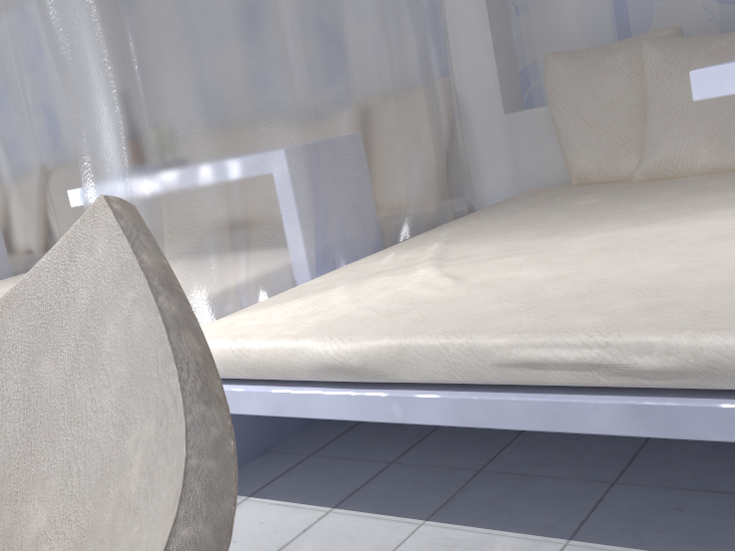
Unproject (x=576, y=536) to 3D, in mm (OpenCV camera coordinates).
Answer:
(367, 459, 1586)

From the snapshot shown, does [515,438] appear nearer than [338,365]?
No

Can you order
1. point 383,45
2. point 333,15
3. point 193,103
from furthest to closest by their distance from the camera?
point 383,45 > point 333,15 > point 193,103

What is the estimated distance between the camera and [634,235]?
6.82ft

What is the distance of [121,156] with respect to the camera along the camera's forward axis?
79.0 inches

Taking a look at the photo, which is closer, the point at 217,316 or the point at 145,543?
the point at 145,543

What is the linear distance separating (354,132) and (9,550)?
6.71 ft

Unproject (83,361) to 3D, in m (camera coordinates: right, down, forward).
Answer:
(-0.31, 0.09, 0.96)

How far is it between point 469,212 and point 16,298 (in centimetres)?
278

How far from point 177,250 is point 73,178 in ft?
8.59

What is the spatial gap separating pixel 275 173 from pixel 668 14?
5.61ft

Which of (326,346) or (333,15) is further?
(333,15)

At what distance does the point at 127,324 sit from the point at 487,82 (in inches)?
112

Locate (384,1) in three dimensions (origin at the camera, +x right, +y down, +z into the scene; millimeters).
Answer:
(57, -934, 3008)

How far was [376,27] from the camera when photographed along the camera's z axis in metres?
2.99

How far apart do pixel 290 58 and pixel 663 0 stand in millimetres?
1569

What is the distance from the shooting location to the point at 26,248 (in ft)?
14.1

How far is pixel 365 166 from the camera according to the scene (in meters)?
2.85

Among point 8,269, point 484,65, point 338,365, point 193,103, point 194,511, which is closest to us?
point 194,511

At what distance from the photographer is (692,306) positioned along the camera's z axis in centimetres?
142

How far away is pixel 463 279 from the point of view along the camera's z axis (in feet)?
6.29

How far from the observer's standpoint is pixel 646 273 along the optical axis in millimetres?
1699

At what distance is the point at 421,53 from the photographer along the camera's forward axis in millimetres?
3125
